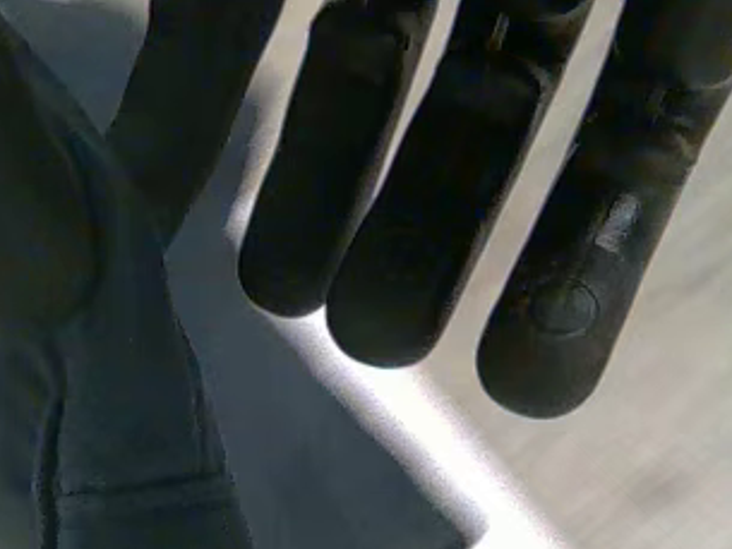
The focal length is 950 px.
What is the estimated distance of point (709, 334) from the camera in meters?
0.568

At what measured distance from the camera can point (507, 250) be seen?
623mm

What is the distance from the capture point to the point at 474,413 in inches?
24.52

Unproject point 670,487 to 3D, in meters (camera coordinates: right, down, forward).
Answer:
(0.178, 0.126, 0.569)

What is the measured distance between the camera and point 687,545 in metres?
0.562

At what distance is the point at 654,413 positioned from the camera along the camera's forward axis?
0.577 metres

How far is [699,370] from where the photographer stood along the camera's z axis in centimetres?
56.8

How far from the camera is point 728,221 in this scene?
0.570 metres

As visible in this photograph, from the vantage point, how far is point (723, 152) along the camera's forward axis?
22.60 inches

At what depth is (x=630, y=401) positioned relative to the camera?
0.583 metres
